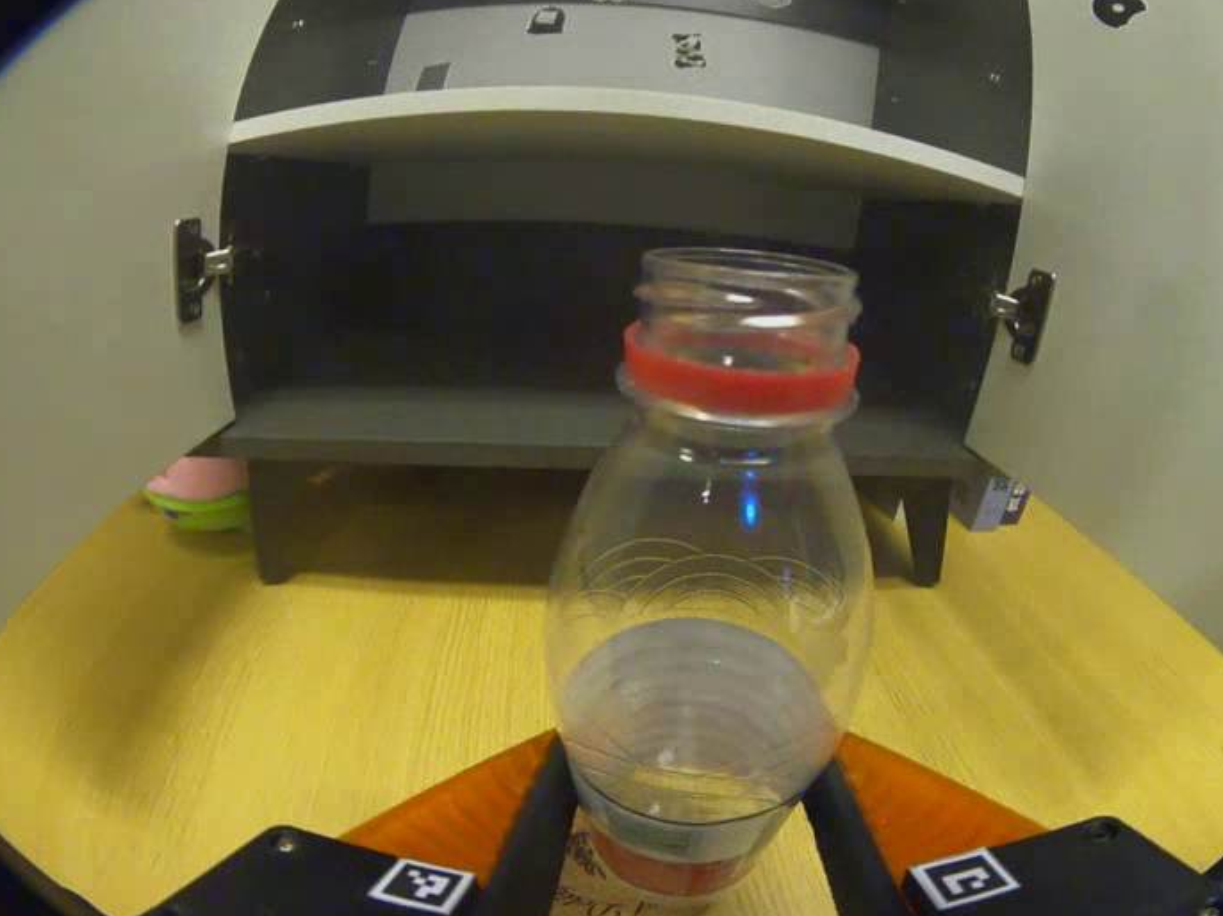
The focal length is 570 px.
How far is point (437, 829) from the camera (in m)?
0.084
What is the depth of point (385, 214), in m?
0.414
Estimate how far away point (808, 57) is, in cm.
42.9
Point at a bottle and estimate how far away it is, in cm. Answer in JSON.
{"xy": [712, 583], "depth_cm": 8.7}
